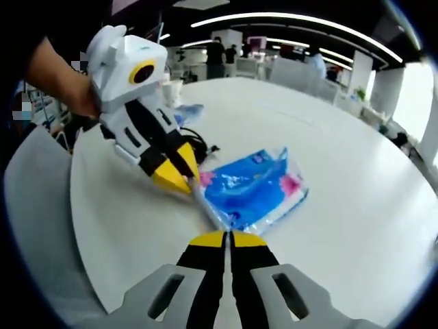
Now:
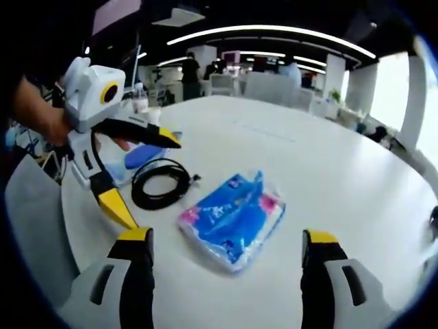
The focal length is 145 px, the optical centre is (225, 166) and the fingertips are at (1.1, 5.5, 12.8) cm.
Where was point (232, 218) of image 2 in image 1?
[245, 189]
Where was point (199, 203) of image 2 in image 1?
[215, 169]
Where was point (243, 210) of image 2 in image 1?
[259, 185]
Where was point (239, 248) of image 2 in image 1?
[244, 222]
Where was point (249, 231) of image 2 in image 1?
[261, 207]
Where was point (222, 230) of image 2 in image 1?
[233, 200]
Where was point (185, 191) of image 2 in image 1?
[202, 160]
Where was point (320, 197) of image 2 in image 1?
[342, 188]
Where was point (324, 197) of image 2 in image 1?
[345, 190]
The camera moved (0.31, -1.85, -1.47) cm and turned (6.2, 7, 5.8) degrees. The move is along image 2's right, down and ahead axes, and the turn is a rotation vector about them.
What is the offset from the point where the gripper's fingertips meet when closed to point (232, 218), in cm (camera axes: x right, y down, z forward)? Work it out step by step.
In image 1: (245, 189)
Lens distortion: too large to triangulate
Depth ≈ 16.0 cm
Right of the camera ≈ 0.8 cm
Down from the camera ≈ 5.9 cm
Offset = (right, down, depth) - fingertips = (0.8, 5.9, 16.0) - (1.1, 5.5, 12.8) = (-0.3, 0.4, 3.2) cm
Between the fingers? no
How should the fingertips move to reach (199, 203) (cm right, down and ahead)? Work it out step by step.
In image 1: (215, 169)
Lens distortion: too large to triangulate
Depth ≈ 20.3 cm
Right of the camera = (x - centre x) * depth / focal length = (199 - 225) * 20.3 / 145 = -3.6 cm
Down from the camera = (y - centre y) * depth / focal length = (203 - 166) * 20.3 / 145 = 5.2 cm
Offset = (right, down, depth) - fingertips = (-3.6, 5.2, 20.3) - (1.1, 5.5, 12.8) = (-4.7, -0.3, 7.5) cm
Between the fingers? no
